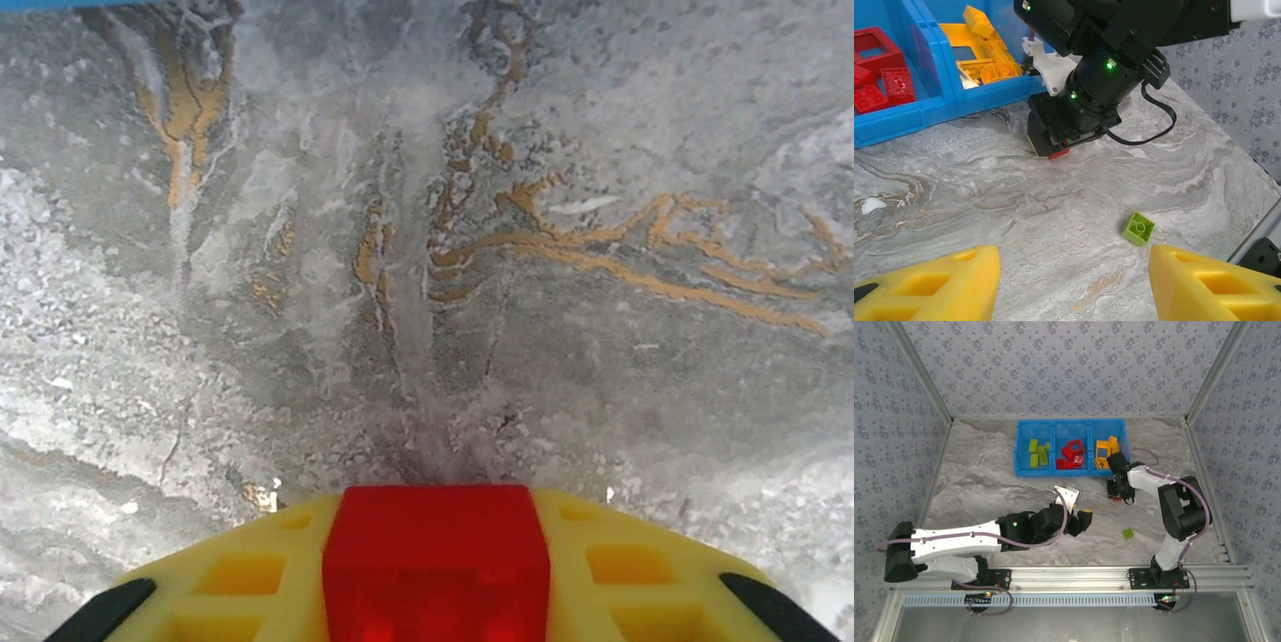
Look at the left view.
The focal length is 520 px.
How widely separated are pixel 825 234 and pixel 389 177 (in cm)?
7.0

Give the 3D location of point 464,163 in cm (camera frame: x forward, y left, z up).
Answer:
(8.1, -0.6, 2.5)

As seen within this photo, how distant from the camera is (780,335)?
0.283 feet

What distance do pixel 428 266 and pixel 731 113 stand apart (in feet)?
0.170

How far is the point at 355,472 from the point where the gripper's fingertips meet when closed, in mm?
17

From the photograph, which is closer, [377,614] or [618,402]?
[377,614]

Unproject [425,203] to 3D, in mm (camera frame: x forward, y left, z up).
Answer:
(83, 1, 19)

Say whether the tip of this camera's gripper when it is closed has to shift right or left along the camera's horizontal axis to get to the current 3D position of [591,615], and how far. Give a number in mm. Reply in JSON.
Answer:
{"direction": "right", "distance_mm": 16}

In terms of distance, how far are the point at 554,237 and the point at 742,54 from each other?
3.8cm

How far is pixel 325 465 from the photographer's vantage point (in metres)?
0.094

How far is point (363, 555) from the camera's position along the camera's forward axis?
71 millimetres

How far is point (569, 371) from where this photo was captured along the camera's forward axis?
0.089 metres

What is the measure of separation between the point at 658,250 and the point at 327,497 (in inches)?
2.68

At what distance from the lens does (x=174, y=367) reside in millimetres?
90

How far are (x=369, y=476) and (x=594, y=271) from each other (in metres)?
0.053

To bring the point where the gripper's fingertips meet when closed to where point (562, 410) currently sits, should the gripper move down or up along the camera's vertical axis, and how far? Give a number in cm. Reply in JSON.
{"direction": "up", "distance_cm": 2.0}

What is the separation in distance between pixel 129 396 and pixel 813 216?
4.66 inches

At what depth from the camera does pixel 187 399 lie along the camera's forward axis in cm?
9.2

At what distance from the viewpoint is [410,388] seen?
0.090m

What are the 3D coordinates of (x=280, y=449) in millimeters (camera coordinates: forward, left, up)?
(94, 27, -23)

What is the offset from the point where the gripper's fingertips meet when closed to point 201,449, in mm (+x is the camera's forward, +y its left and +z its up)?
(1, 42, 12)

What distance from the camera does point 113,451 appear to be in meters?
0.094

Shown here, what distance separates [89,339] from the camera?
0.089 metres
